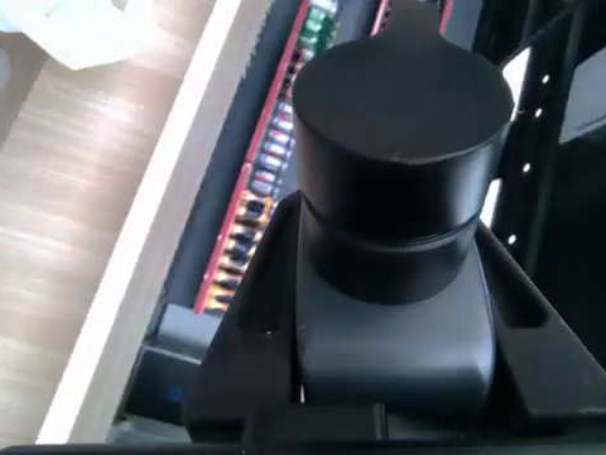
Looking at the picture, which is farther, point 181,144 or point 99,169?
point 99,169

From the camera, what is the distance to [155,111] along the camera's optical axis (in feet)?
2.053

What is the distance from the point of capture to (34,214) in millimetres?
566

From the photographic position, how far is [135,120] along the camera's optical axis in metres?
0.616

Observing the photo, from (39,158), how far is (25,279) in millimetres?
162

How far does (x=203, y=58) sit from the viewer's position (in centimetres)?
48.7

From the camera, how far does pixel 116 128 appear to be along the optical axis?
1.991 ft

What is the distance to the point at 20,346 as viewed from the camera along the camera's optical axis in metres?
0.542

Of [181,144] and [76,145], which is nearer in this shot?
[181,144]

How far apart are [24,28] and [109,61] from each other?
0.314ft

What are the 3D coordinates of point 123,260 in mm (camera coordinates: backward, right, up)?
(-437, -182, -34)

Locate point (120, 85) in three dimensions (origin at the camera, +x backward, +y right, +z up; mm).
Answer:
(-617, -262, 206)

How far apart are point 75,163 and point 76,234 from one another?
0.098 metres

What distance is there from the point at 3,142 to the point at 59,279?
0.203 meters

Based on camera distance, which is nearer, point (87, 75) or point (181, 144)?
point (181, 144)

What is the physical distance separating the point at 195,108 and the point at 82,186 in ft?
0.739

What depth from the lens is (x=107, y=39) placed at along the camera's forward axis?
1.621ft

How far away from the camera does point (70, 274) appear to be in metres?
0.567

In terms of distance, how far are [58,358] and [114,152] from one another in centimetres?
28.1

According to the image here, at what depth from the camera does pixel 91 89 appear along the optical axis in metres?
0.610

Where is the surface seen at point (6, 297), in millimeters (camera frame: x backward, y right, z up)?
(-546, -370, -88)
